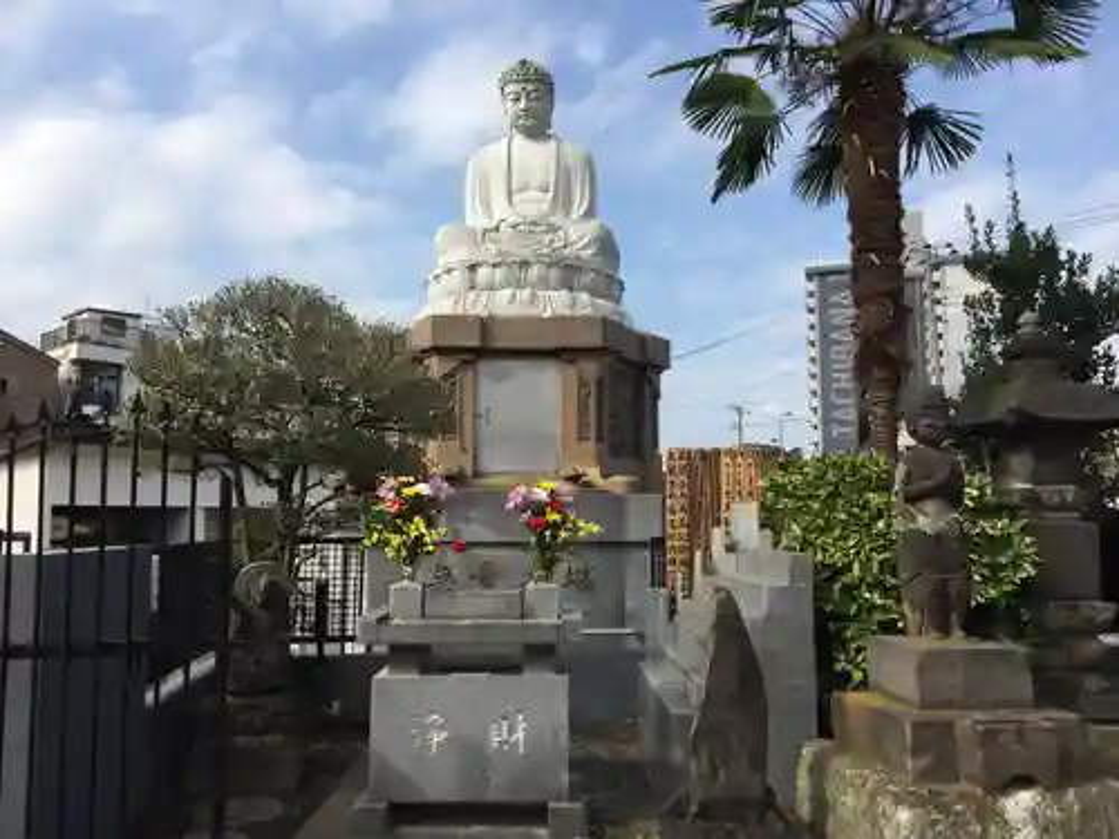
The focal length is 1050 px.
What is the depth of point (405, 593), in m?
6.617
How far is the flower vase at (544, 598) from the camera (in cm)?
665.6
